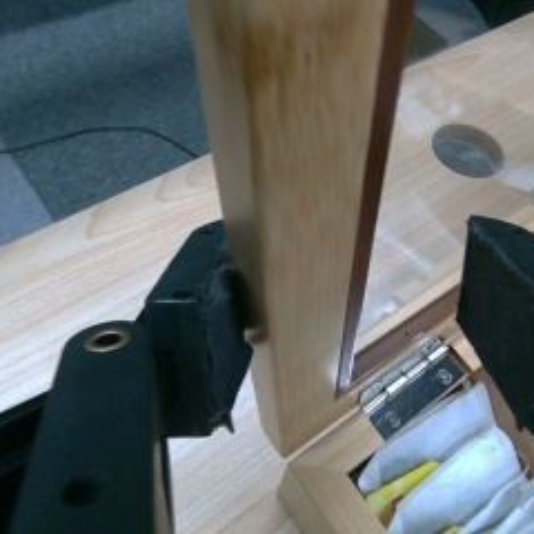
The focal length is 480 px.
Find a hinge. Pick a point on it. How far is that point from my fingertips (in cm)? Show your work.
Where the fingertips would meet: at (365, 275), depth: about 11.2 cm
Hinge: at (428, 372), depth: about 15.8 cm
Forward = object depth - fingertip depth = 15.8 - 11.2 = 4.6 cm
Right of the fingertips: about 2.5 cm
Down from the fingertips: about 3.3 cm
Total distance = sqrt(forward^2 + right^2 + down^2) = sqrt(4.6^2 + 2.5^2 + 3.3^2) = 6.2 cm
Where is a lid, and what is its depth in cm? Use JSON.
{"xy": [297, 94], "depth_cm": 5.9}
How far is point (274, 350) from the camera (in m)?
0.091
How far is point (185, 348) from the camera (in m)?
0.076
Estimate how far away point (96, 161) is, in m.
1.119
